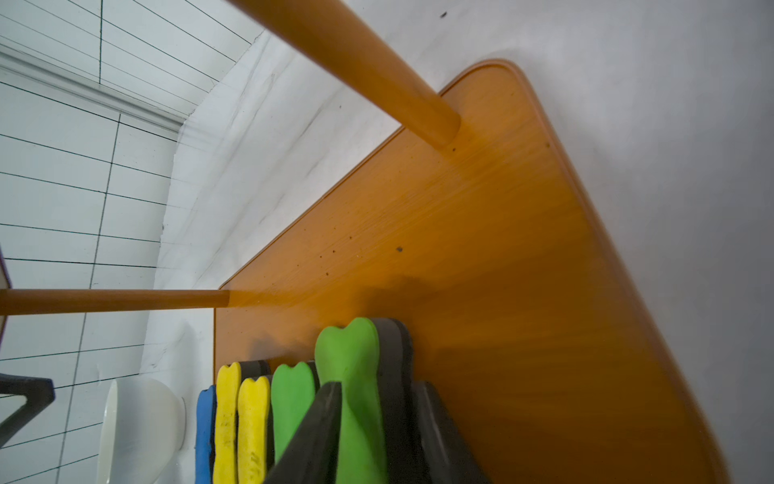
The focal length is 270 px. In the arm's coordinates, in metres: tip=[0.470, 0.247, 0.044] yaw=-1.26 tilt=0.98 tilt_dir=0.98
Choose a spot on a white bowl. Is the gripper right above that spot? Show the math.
White bowl: at (143, 426)
Where the gripper would land: (378, 396)
Gap right in the image ~ -0.313 m
Gap up in the image ~ -0.078 m
Image right, in the arm's axes = (cos(yaw), sin(yaw)) = (cos(-1.26), sin(-1.26)) = (0.306, -0.952)
Image up, in the arm's axes = (-sin(yaw), cos(yaw)) = (0.952, 0.306)
Move = gap right * image right + gap up * image up = -0.313 * (0.306, -0.952) + (-0.078) * (0.952, 0.306) = (-0.170, 0.274) m
Goal = tip + move = (0.470, 0.247) + (-0.170, 0.274) = (0.300, 0.521) m
Distance to move = sqrt((-0.170)**2 + 0.274**2) = 0.322 m
Lined up (within 0.02 m)? 0.322 >= 0.02, so no
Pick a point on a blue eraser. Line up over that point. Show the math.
Blue eraser: at (205, 404)
Where the gripper would land: (378, 396)
Gap right in the image ~ -0.168 m
Gap up in the image ~ -0.033 m
Image right, in the arm's axes = (cos(yaw), sin(yaw)) = (cos(-1.26), sin(-1.26)) = (0.306, -0.952)
Image up, in the arm's axes = (-sin(yaw), cos(yaw)) = (0.952, 0.306)
Move = gap right * image right + gap up * image up = -0.168 * (0.306, -0.952) + (-0.033) * (0.952, 0.306) = (-0.083, 0.150) m
Goal = tip + move = (0.470, 0.247) + (-0.083, 0.150) = (0.387, 0.397) m
Distance to move = sqrt((-0.083)**2 + 0.150**2) = 0.171 m
Lined up already (within 0.02 m)? 0.171 >= 0.02, so no
